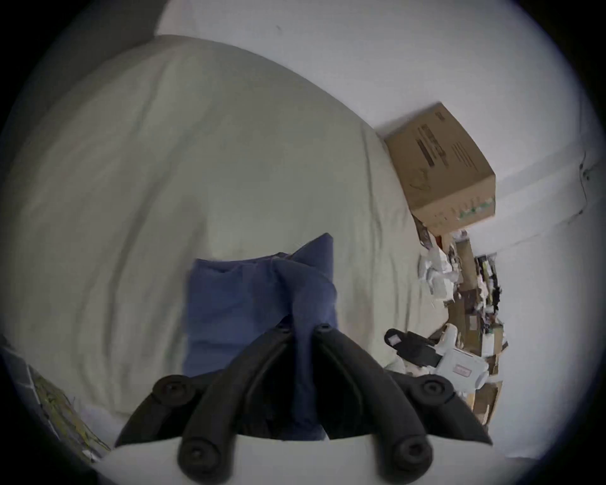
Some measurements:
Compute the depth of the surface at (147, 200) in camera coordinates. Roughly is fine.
18 cm.

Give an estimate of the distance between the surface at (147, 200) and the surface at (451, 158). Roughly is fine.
111 cm.

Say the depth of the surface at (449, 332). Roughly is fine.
22 cm.

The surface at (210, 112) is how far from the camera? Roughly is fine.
28 cm.

